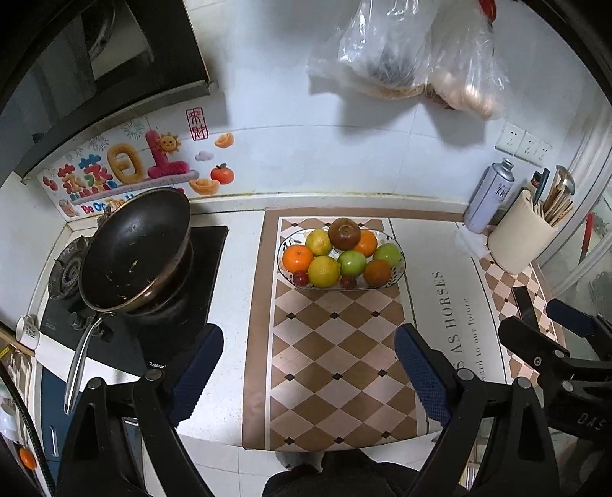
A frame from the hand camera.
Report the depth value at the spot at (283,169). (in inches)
Approximately 21.1 inches.
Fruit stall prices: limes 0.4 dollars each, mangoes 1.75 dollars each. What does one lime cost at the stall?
One lime costs 0.4 dollars.
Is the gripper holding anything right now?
No, nothing
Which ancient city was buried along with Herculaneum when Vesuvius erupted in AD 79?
Pompeii
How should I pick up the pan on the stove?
Grasp it by its long metal handle and keep it level, in case it is hot or has food left in it.
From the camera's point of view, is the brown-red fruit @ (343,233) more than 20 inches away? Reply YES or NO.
NO.
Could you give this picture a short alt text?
A robot's view of a kitchen counter with a dish of colorful fruit on a diamond-patterned mat beside a pan on a stove.
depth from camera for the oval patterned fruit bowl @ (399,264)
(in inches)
Approximately 19.3 inches.
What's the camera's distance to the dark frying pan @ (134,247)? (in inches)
Approximately 18.3 inches.
